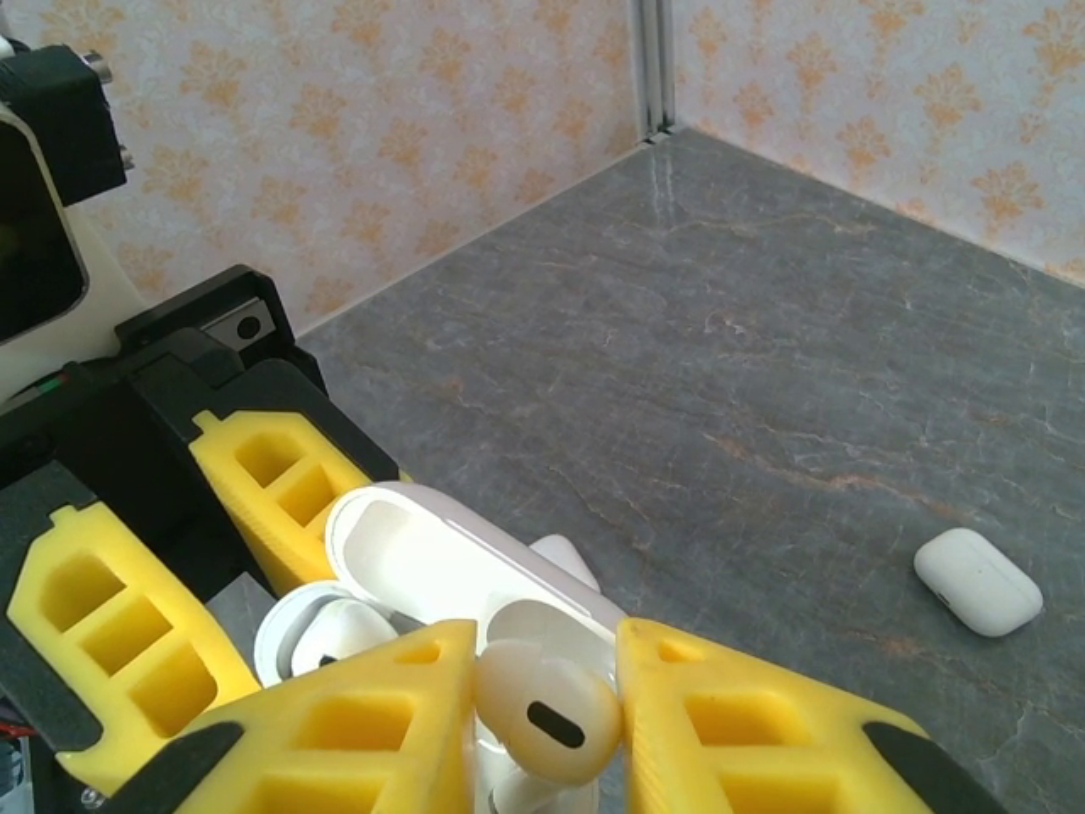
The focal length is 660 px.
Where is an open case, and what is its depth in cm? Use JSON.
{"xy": [445, 550], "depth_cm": 10.3}
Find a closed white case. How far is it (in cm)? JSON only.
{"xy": [979, 582], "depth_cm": 36.4}
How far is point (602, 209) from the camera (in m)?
0.719
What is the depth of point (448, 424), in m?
0.546
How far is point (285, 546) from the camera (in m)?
0.117
